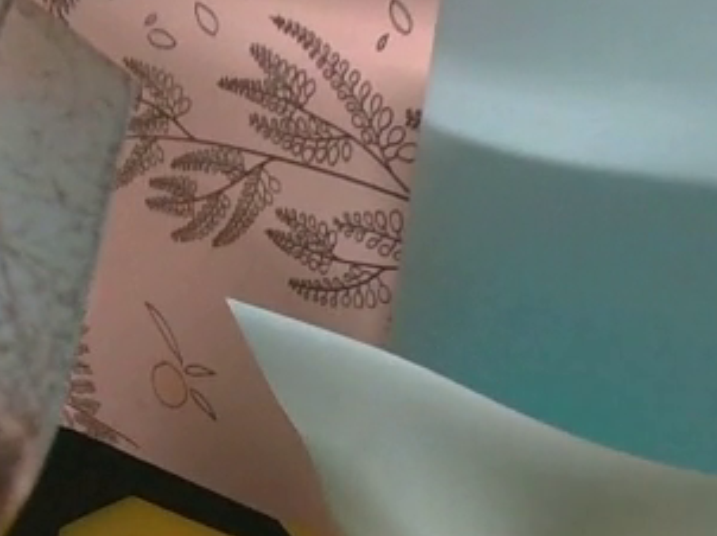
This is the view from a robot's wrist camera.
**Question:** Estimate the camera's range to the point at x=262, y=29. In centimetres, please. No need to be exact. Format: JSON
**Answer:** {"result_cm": 13}

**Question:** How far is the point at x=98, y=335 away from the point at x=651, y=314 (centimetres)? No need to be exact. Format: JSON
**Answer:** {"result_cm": 10}

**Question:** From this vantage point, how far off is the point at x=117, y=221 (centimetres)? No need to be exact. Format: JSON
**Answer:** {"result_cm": 16}

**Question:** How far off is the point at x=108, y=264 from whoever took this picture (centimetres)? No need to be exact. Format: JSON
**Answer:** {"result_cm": 16}

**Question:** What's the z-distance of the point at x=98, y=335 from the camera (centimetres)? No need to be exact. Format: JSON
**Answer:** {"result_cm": 17}

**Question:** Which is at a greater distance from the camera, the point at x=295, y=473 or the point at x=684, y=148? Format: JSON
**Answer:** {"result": "point at x=295, y=473"}

